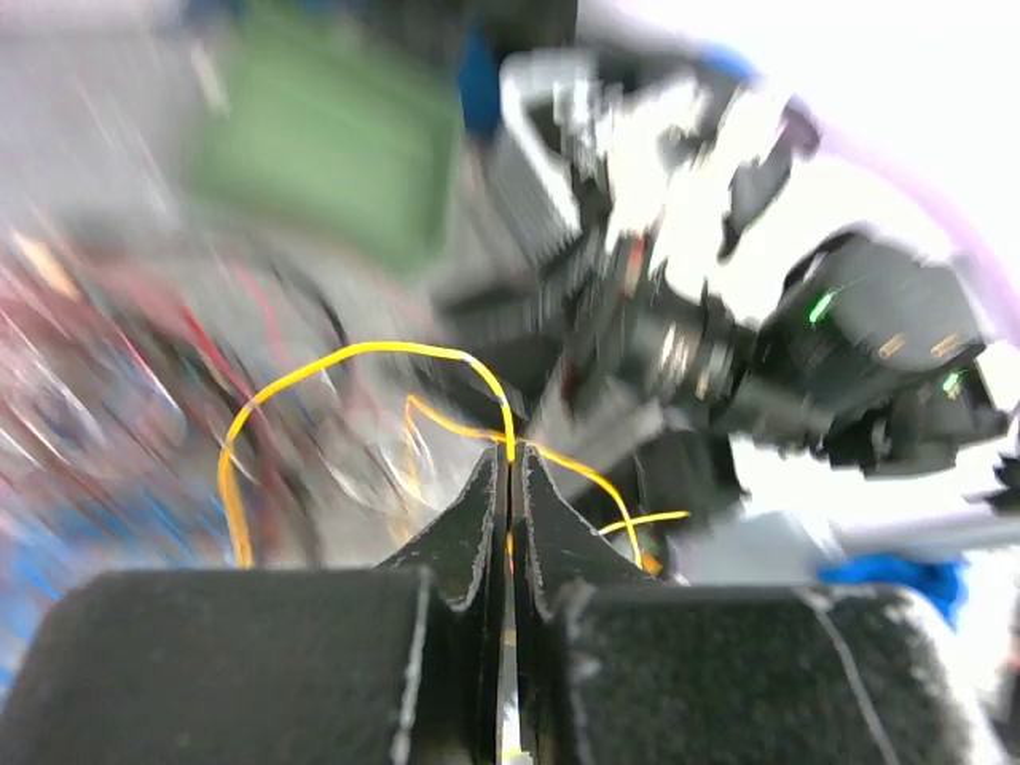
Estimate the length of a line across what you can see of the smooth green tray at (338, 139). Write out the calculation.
Actual span ≈ 20.5 cm
Edge pixels: (229, 92), (454, 182)
Span in pixels = √((454 − 229)² + (182 − 92)²) = 242 px
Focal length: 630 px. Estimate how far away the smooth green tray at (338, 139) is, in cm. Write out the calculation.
Distance from the camera = focal length × actual span / span in pixels = 630 × 20.5 / 242 = 53.4 cm
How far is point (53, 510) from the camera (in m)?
0.355
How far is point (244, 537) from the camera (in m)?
0.404
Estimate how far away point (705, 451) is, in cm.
47.5
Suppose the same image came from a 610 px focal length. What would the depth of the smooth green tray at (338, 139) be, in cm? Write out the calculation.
Distance from the camera = focal length × actual span / span in pixels = 610 × 20.5 / 242 = 51.7 cm
